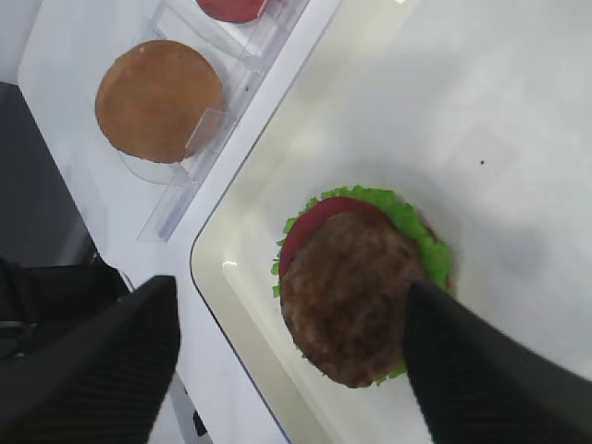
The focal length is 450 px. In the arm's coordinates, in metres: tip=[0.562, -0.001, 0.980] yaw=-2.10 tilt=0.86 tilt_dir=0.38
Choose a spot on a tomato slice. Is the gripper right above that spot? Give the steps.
Tomato slice: at (311, 221)
Where the gripper would land: (495, 279)
Gap right in the picture ≈ -0.096 m
Gap up in the picture ≈ 0.033 m
Picture right, in the arm's axes = (cos(yaw), sin(yaw)) = (cos(-2.10), sin(-2.10)) = (-0.505, -0.863)
Picture up, in the arm's axes = (-sin(yaw), cos(yaw)) = (0.863, -0.505)
Move = gap right × picture right + gap up × picture up = -0.096 × (-0.505, -0.863) + 0.033 × (0.863, -0.505) = (0.077, 0.066) m
New position = tip + move = (0.562, -0.001) + (0.077, 0.066) = (0.639, 0.065) m
Distance to move = √(0.077² + 0.066²) = 0.101 m
Lined up (within 0.02 m)? 0.101 ≥ 0.02, so no
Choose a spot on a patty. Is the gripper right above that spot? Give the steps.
Patty: at (346, 282)
Where the gripper would land: (495, 279)
Gap right in the picture ≈ -0.062 m
Gap up in the picture ≈ -0.003 m
Picture right, in the arm's axes = (cos(yaw), sin(yaw)) = (cos(-2.10), sin(-2.10)) = (-0.505, -0.863)
Picture up, in the arm's axes = (-sin(yaw), cos(yaw)) = (0.863, -0.505)
Move = gap right × picture right + gap up × picture up = -0.062 × (-0.505, -0.863) + (-0.003) × (0.863, -0.505) = (0.029, 0.055) m
New position = tip + move = (0.562, -0.001) + (0.029, 0.055) = (0.591, 0.054) m
Distance to move = √(0.029² + 0.055²) = 0.062 m
Lined up (within 0.02 m)? 0.062 ≥ 0.02, so no
